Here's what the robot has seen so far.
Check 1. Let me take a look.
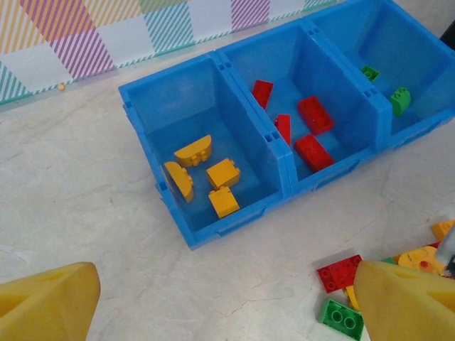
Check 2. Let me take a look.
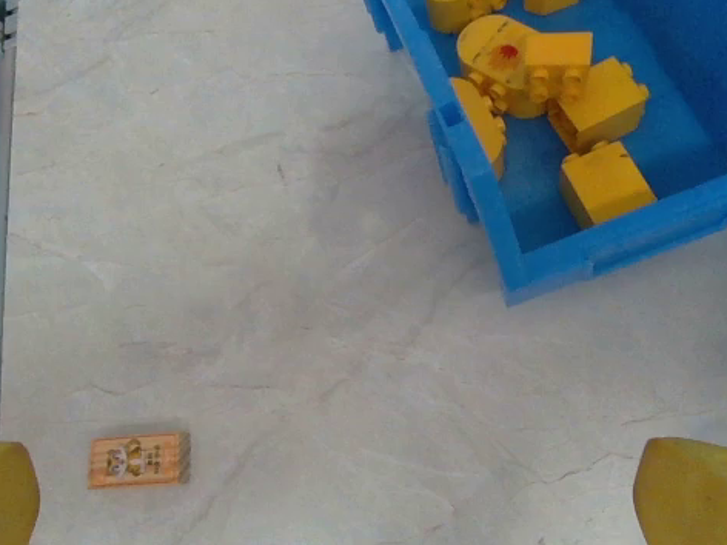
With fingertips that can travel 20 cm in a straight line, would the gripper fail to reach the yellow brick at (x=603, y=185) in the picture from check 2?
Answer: yes
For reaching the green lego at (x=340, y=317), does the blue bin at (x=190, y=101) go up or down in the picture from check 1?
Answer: down
